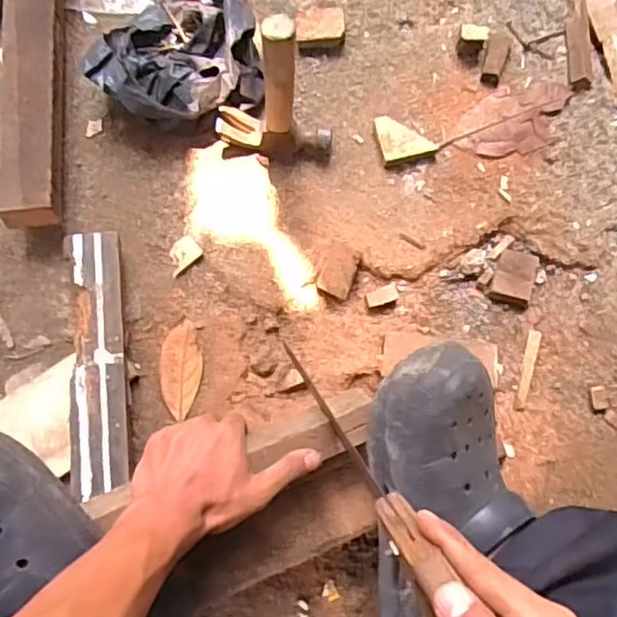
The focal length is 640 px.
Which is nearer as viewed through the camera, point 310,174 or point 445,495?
point 445,495

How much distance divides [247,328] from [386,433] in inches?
9.58

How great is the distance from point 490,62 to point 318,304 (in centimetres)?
35.2

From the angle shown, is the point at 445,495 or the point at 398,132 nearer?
the point at 445,495

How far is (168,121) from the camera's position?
0.73 meters

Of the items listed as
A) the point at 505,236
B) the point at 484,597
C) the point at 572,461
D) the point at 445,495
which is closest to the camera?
the point at 484,597

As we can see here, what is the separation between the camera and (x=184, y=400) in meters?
0.68

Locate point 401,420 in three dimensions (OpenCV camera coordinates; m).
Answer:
(0.072, 0.087, 0.496)

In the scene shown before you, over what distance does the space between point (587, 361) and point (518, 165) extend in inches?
9.24

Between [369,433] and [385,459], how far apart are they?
26 mm

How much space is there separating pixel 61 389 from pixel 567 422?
52.8 cm

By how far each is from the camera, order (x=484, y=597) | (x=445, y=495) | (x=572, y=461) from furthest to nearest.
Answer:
1. (x=572, y=461)
2. (x=445, y=495)
3. (x=484, y=597)

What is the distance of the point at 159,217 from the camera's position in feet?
2.36

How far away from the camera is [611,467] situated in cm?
66.1

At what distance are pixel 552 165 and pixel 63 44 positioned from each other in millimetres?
587

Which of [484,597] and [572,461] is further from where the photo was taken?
[572,461]

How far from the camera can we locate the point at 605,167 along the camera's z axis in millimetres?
734

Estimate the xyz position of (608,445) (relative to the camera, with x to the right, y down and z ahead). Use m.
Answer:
(0.312, 0.142, 0.665)

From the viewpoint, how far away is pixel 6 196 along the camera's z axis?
0.65m

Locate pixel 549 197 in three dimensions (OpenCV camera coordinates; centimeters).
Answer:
(27.4, -12.6, 72.7)

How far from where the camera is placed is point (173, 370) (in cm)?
68.3

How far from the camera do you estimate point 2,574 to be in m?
0.41

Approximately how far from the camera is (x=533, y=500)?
65.7cm
